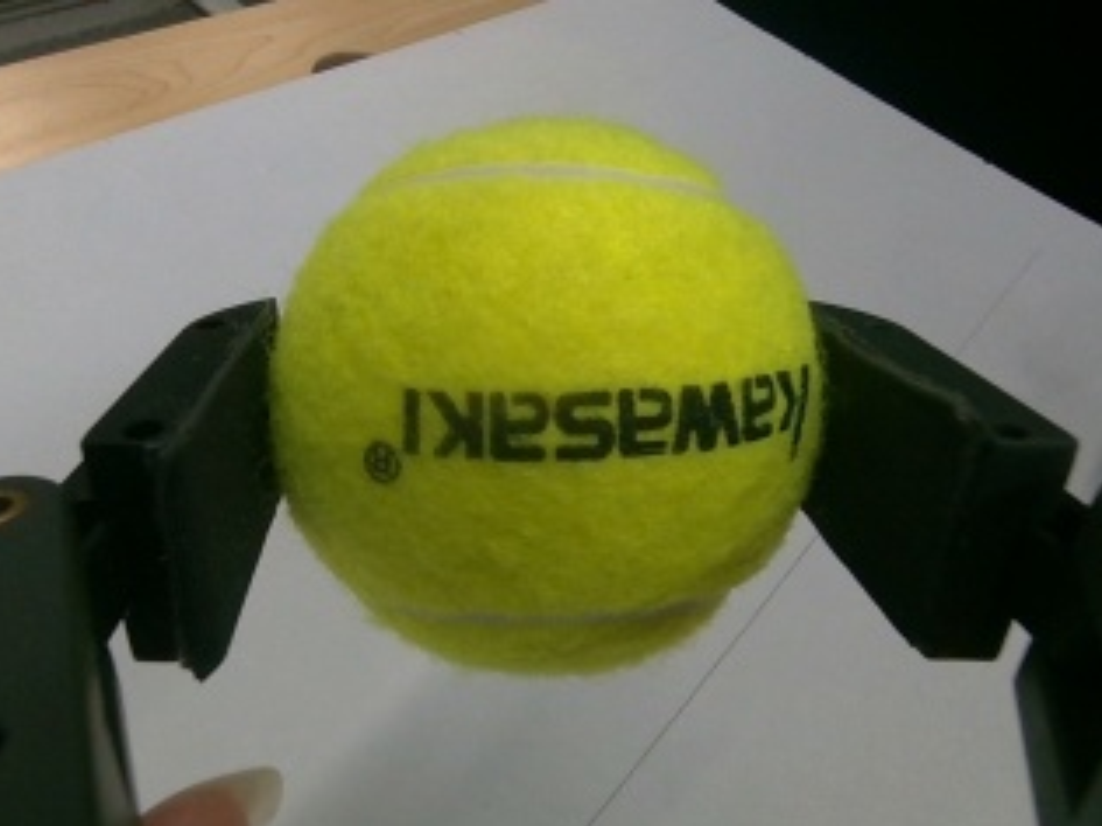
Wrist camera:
Please work out how wide the tennis ball at (547, 386) is.
about 5.3 cm
What's the distance from my viewpoint to the tennis ball at (547, 386)?
about 6.2 cm
